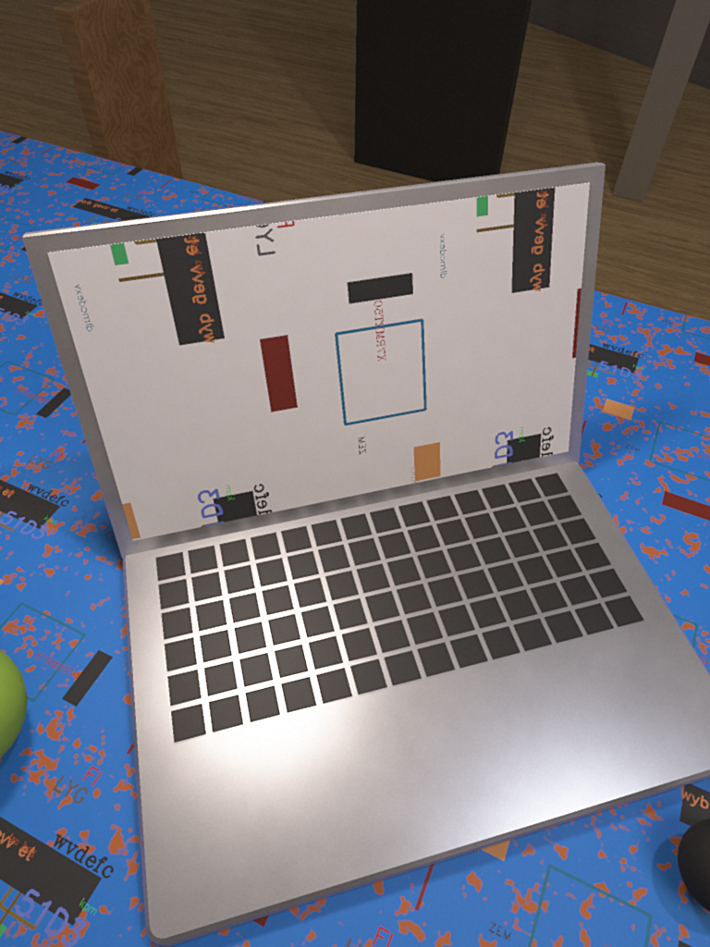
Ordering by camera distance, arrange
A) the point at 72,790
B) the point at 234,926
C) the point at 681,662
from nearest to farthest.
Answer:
the point at 234,926 < the point at 72,790 < the point at 681,662

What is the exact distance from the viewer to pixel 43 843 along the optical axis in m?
0.318

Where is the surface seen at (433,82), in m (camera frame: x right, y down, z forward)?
(0.210, -1.048, 1.811)

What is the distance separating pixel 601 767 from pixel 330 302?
0.274m

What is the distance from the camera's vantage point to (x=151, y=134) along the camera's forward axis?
1.579 meters

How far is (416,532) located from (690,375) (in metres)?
0.278

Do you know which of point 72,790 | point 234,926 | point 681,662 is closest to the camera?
point 234,926

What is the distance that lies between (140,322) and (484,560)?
0.775 ft

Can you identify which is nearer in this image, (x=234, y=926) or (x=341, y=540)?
(x=234, y=926)

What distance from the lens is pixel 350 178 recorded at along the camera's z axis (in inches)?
79.56

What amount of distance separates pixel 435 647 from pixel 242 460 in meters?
0.153

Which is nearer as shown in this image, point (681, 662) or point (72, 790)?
point (72, 790)

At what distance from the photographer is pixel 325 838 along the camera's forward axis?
1.019ft

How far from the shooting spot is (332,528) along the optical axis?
418mm

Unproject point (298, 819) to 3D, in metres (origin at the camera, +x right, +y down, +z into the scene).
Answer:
(-0.027, 0.162, 0.315)

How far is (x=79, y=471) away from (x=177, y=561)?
115 mm

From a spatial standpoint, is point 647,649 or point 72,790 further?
point 647,649

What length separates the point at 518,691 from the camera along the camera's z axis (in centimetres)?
35.6

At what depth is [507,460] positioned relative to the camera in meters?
0.442

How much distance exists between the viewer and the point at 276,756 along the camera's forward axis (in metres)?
0.333

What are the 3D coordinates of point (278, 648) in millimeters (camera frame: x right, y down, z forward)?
(-42, 96, 369)

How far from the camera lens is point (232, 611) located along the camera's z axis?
38.1 cm

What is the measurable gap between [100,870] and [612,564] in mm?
316
